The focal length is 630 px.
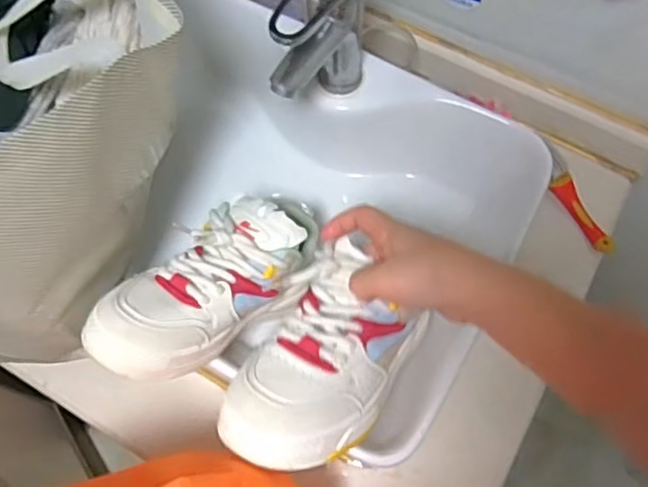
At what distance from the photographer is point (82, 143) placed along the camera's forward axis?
0.403 m

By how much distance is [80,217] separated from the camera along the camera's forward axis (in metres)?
0.444

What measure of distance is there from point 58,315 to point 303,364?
0.632 ft

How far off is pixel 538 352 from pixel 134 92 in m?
0.316

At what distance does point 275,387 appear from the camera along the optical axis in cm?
43.3

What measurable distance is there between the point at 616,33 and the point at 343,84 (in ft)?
0.912

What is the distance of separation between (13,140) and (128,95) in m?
0.086

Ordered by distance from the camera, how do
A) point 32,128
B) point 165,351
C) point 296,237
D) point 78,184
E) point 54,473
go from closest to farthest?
point 32,128 < point 78,184 < point 165,351 < point 296,237 < point 54,473

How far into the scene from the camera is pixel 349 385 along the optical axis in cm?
45.3

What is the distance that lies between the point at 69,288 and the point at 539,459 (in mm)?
1073

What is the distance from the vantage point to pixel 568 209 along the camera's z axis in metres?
0.726

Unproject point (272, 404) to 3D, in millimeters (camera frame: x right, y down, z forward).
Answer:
(-35, 108, 427)

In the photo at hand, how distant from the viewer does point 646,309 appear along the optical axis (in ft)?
2.751

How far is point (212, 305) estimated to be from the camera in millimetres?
503

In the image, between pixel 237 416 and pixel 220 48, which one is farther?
pixel 220 48

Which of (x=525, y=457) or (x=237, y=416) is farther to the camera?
(x=525, y=457)

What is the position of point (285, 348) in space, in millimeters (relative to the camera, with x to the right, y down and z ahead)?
(-28, 76, 457)

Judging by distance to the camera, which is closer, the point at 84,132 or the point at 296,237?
the point at 84,132

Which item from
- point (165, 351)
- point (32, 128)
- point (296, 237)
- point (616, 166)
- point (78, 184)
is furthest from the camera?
point (616, 166)

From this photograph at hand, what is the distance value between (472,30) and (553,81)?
0.360 ft

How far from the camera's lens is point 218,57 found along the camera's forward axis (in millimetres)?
754

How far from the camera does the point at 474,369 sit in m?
0.661

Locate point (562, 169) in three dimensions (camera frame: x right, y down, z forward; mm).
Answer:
(279, -87, 737)
